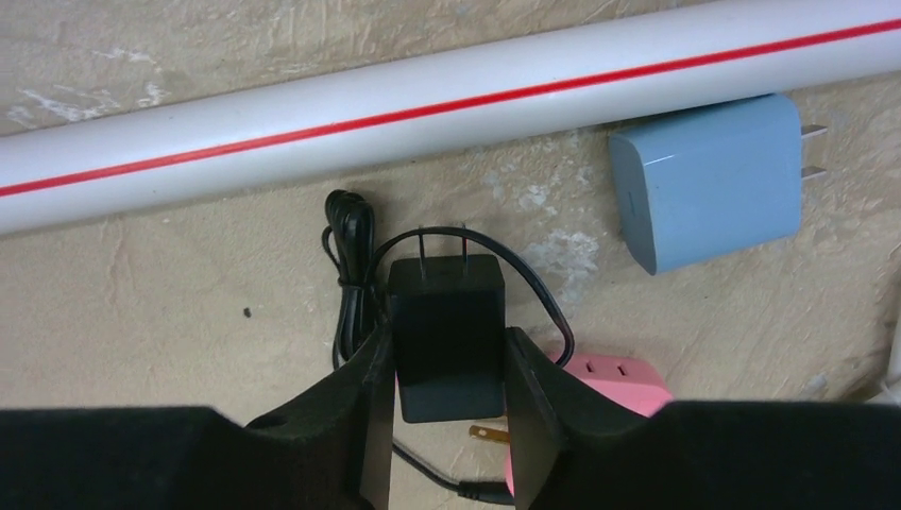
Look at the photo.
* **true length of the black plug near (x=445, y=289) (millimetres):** 50
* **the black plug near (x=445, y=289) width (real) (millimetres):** 32
